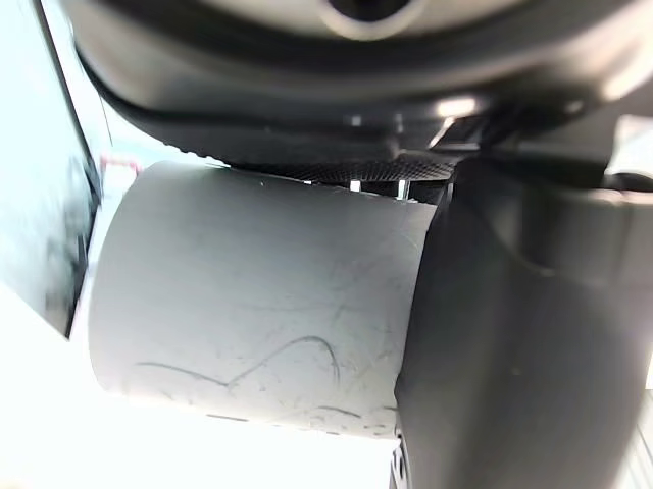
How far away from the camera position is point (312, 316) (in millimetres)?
64

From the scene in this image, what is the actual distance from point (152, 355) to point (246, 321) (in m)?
0.02

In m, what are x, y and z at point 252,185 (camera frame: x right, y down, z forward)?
(-0.021, -0.018, 0.072)

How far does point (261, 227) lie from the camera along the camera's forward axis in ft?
0.22

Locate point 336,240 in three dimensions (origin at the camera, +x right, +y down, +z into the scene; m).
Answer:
(-0.001, -0.004, 0.067)

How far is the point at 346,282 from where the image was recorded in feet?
0.21

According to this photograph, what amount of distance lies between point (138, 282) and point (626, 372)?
8.4 cm

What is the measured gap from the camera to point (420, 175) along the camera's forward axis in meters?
0.07

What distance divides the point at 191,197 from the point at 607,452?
0.279 feet

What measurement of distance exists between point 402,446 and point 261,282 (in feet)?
0.15

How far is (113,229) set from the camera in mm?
67

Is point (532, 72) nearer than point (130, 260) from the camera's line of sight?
Yes

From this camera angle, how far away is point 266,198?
0.07 metres

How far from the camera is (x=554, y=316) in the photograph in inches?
1.55

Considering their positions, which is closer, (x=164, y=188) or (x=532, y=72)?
(x=532, y=72)

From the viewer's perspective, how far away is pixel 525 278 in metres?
0.04

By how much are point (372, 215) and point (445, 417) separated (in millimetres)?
43

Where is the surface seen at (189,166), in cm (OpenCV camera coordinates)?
(-3.7, -2.3, 7.4)

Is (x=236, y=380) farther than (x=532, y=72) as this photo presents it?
Yes

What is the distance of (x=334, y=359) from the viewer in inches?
2.53
